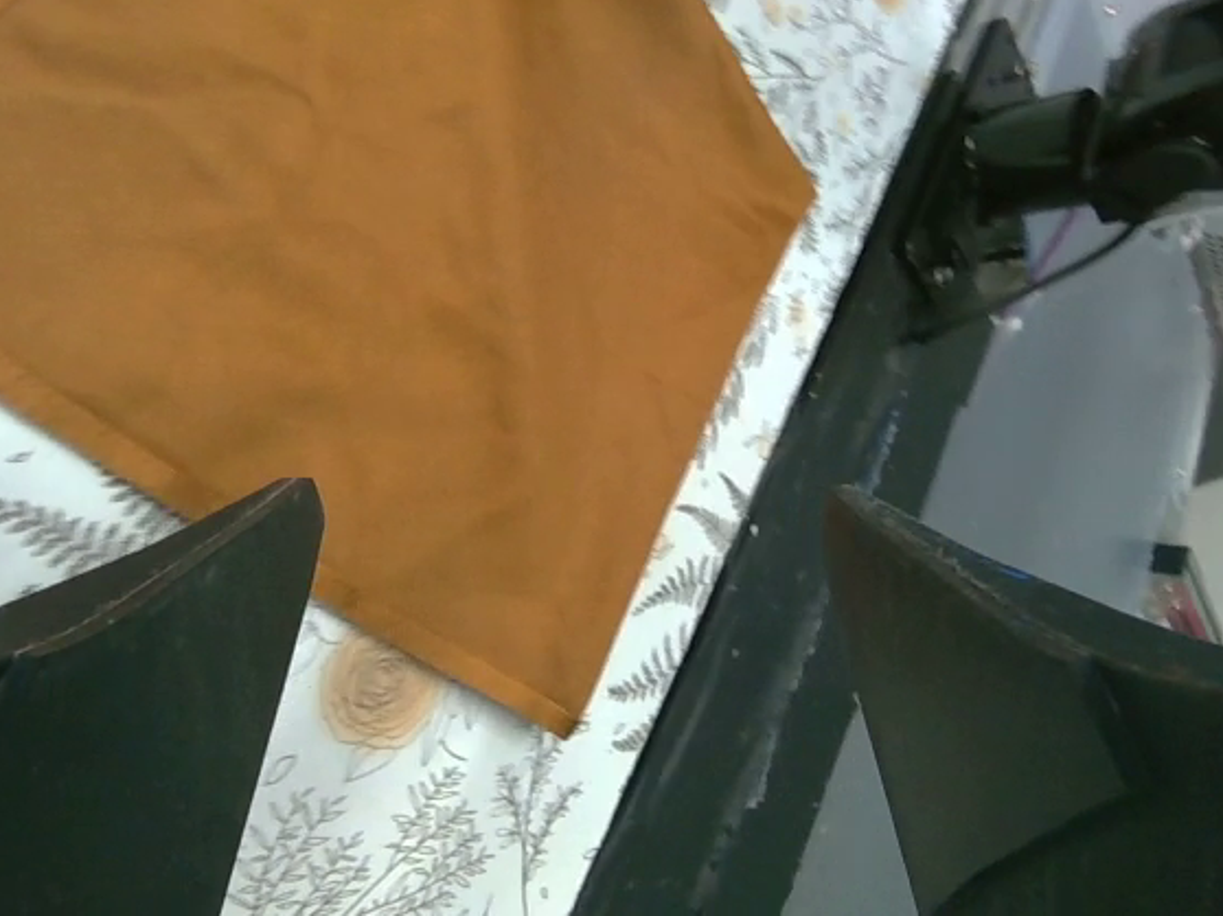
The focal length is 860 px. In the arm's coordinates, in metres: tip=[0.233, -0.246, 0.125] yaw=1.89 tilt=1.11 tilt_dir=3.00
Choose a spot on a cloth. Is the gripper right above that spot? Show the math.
Cloth: pixel (384, 182)
Going straight down, the gripper lands at: (306, 479)
Gap right in the image: about 0.019 m
Gap up in the image: about 0.082 m
Image right, in the arm's axes = (cos(yaw), sin(yaw)) = (cos(1.89), sin(1.89)) = (-0.314, 0.949)
Image up, in the arm's axes = (-sin(yaw), cos(yaw)) = (-0.949, -0.314)
Move = gap right * image right + gap up * image up = 0.019 * (-0.314, 0.949) + 0.082 * (-0.949, -0.314) = (-0.084, -0.008) m
New position = tip + move = (0.233, -0.246) + (-0.084, -0.008) = (0.149, -0.254) m
Distance to move = sqrt((-0.084)^2 + (-0.008)^2) = 0.084 m
Lined up (within 0.02 m)? 0.084 >= 0.02, so no
